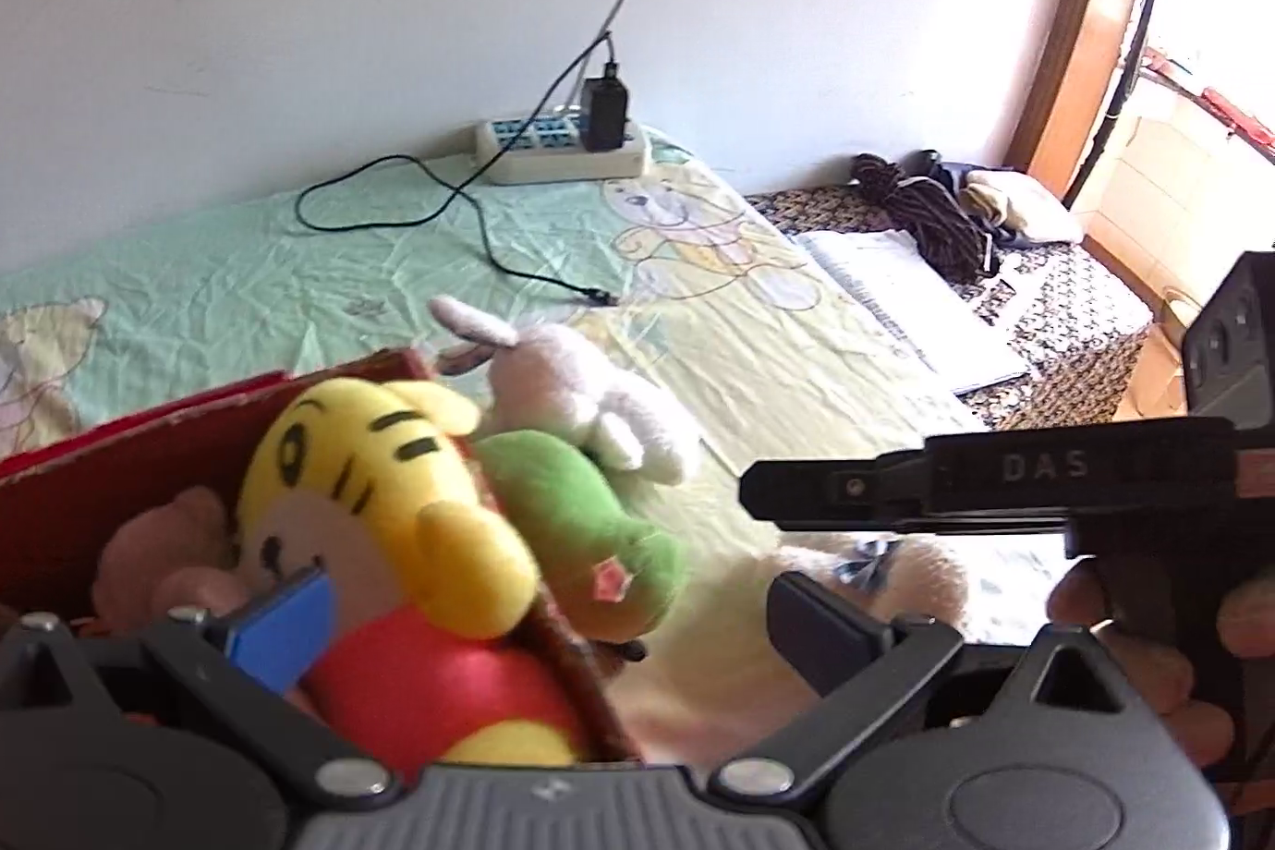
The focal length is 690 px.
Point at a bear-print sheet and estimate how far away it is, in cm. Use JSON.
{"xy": [728, 313], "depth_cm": 51.9}
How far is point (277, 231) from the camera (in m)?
0.560
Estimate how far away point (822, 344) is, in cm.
50.3
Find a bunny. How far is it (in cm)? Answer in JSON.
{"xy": [553, 381], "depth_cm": 35.2}
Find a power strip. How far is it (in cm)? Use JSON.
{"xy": [548, 151], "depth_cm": 62.4}
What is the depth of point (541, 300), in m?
0.512
